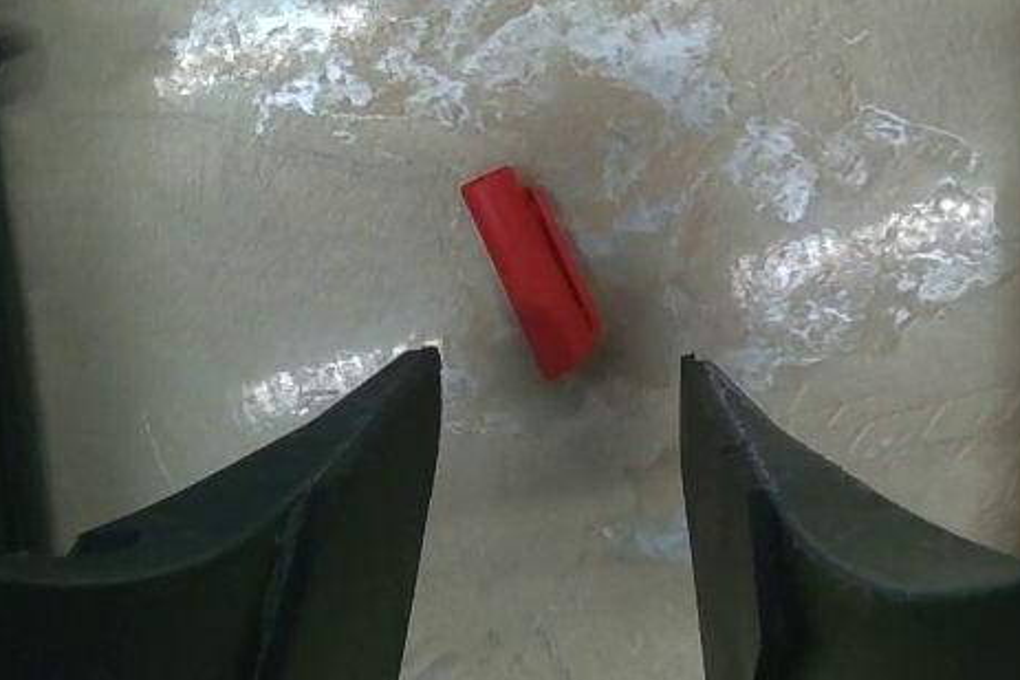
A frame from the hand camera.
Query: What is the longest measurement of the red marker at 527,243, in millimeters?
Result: 41
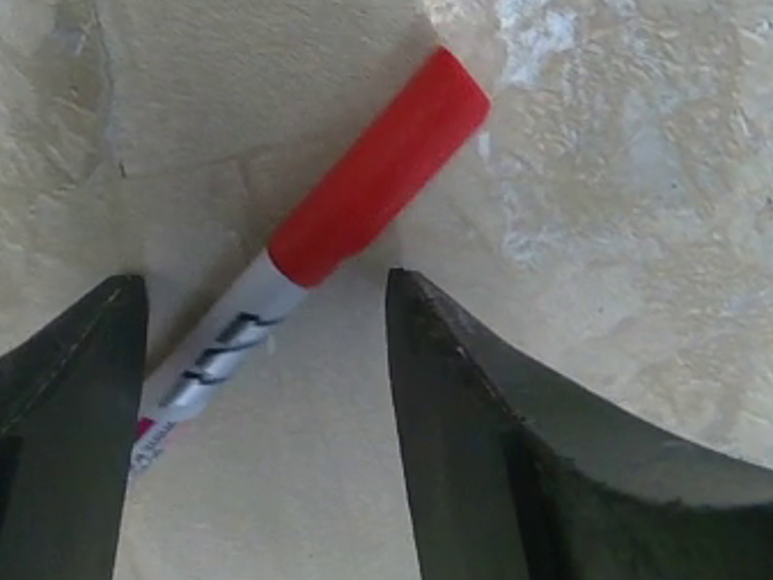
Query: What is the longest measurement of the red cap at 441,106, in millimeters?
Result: 42
